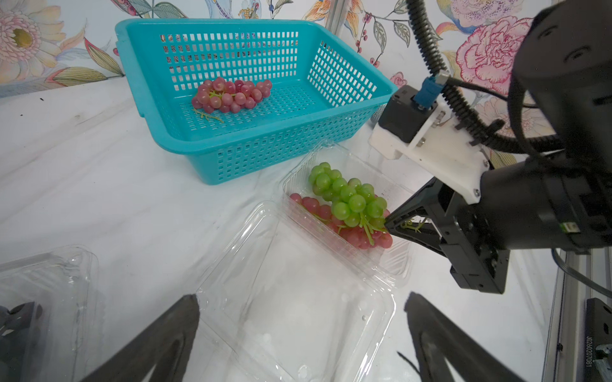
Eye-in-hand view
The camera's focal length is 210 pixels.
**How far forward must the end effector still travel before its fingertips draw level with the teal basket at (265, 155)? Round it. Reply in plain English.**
Something like 21 centimeters.

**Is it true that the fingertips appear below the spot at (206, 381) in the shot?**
No.

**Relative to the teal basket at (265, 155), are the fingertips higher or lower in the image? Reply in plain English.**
The fingertips are lower in the image.

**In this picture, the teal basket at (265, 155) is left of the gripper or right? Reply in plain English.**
My answer: left.

